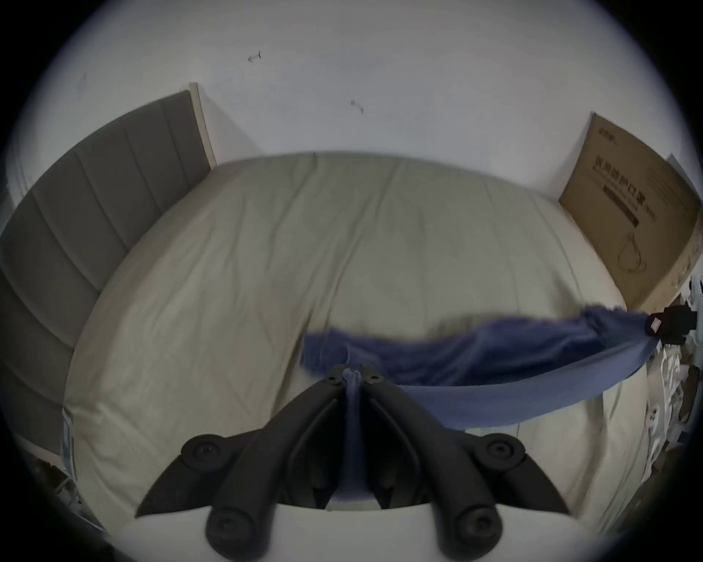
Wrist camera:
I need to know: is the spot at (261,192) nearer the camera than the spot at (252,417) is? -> no
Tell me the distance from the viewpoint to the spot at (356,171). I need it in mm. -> 500
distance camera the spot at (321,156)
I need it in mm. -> 590
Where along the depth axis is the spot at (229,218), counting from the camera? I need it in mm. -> 372
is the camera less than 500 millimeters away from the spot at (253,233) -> yes
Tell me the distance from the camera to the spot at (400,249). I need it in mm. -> 310
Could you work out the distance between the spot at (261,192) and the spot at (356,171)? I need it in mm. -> 247
